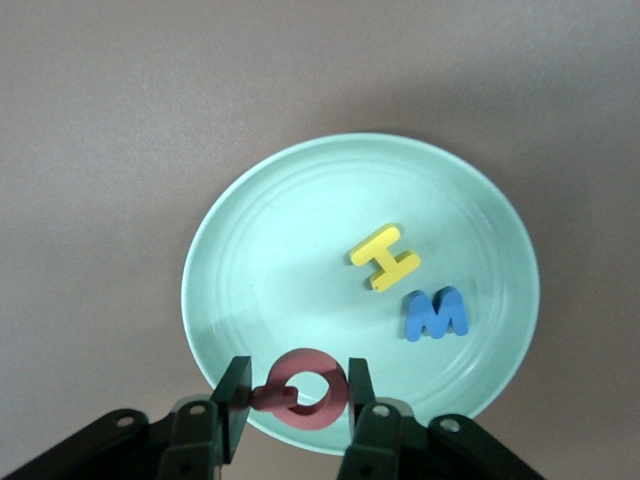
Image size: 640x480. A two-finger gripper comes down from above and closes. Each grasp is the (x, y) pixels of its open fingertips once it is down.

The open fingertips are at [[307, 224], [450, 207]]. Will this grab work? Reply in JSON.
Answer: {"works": false, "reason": "slips"}

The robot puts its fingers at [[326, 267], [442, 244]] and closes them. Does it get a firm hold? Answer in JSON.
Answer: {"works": true}

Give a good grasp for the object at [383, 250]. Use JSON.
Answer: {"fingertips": [[348, 281], [421, 229]]}

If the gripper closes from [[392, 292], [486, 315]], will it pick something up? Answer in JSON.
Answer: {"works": false, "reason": "blocked"}

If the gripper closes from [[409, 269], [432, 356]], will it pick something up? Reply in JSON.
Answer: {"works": false, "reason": "blocked"}

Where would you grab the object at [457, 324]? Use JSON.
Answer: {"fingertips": [[429, 272], [436, 348]]}

